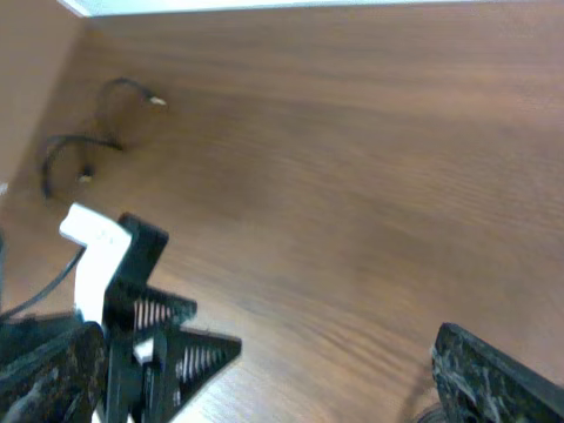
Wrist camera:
Question: Estimate the camera's range to the point at (429, 138).
A: 104 mm
B: 415 mm
C: 208 mm
Answer: B

Question: How far does the camera sit from the point at (317, 329)?
A: 415 mm
B: 192 mm
C: 894 mm
Answer: A

Question: Compared to the point at (509, 80), how much farther from the lens is the point at (95, 197)?
A: 561 mm
B: 1183 mm
C: 2496 mm
D: 266 mm
Answer: D

Question: how far away is the point at (479, 212) from the camera in this shot
A: 88 mm
B: 372 mm
C: 182 mm
D: 764 mm
Answer: B

Question: Is the point at (106, 246) nearer to the point the photo was taken from than the point at (194, 34)?
A: No
B: Yes
Answer: B

